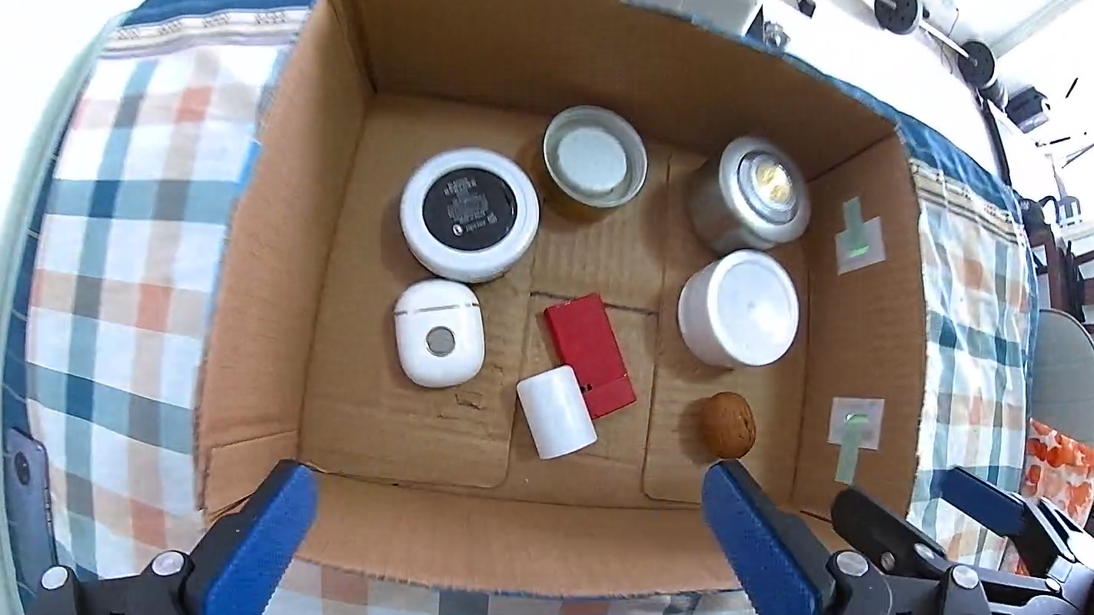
Question: If the white cylinder at pixel (555, 421) stays put and the walnut at pixel (728, 423) is nudged sideways toward it, is the walnut at pixel (728, 423) nudged left or right?
Answer: Left.

Question: Would 'it's to the left of the white-lidded jar at pixel (738, 307)' be a correct hint for locating the black lid at pixel (470, 211) in this photo?
Answer: Yes.

